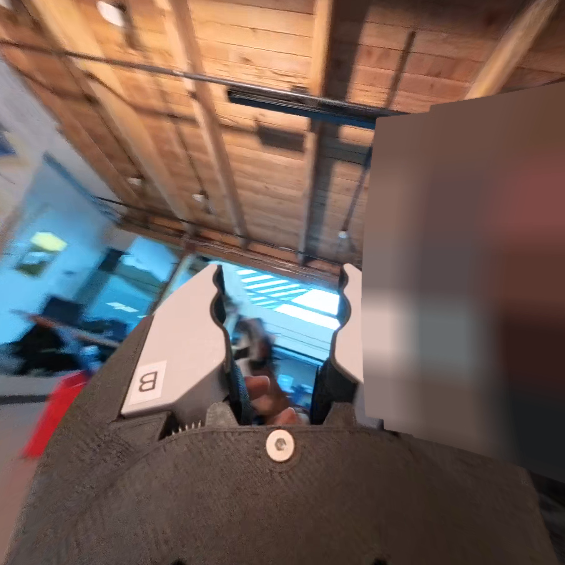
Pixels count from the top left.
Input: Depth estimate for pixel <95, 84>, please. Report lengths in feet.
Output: 8.6 ft
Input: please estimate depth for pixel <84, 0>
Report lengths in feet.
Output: 7.3 ft
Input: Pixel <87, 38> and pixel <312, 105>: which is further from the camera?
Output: Pixel <87, 38>
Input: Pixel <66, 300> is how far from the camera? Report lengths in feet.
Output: 8.8 ft
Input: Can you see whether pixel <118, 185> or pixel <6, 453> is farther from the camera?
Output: Pixel <118, 185>
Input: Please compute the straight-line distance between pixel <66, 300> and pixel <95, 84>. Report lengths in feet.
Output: 7.9 ft
